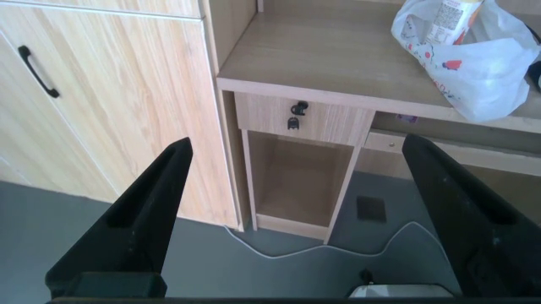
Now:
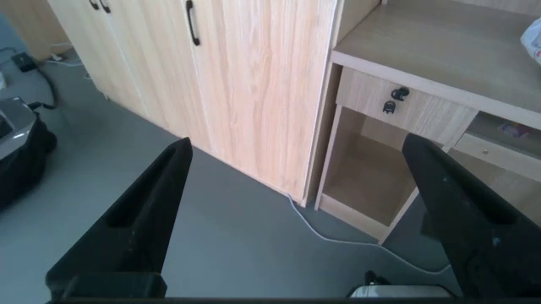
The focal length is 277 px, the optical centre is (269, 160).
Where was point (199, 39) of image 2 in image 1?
[57, 89]
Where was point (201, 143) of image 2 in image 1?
[108, 198]
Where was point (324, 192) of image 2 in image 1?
[257, 212]
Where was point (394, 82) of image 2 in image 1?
[290, 98]
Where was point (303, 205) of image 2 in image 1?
[241, 230]
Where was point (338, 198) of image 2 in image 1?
[274, 214]
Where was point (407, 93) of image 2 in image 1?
[306, 106]
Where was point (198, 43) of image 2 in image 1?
[56, 94]
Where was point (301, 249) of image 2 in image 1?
[251, 278]
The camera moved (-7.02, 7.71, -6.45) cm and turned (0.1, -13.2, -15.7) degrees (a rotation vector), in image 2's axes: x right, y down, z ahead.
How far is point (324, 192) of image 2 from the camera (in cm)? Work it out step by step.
Same point in image 1: (257, 212)
Lens distortion: small
Corrected for the turn = (257, 212) rotated by (-0.1, 13.2, 15.7) degrees = (307, 217)
Parallax in y = 217 - 192 = 25 px
Pixels from centre = 217 - 160 = 57 px
Depth = (focal length × move down - pixels from centre × move ahead) / parallax = (277 × 7.71 - 57 × (-6.45)) / 25 = (2135.67 - (-367.65)) / 25 = 2503.32 / 25 = 100.1 cm
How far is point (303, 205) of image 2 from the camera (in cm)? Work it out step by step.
Same point in image 1: (241, 230)
Lens distortion: small
Corrected for the turn = (241, 230) rotated by (-0.1, 13.2, 15.7) degrees = (286, 229)
Parallax in y = 229 - 205 = 24 px
Pixels from centre = 229 - 160 = 69 px
Depth = (focal length × move down - pixels from centre × move ahead) / parallax = (277 × 7.71 - 69 × (-6.45)) / 24 = (2135.67 - (-445.05)) / 24 = 2580.72 / 24 = 107.5 cm
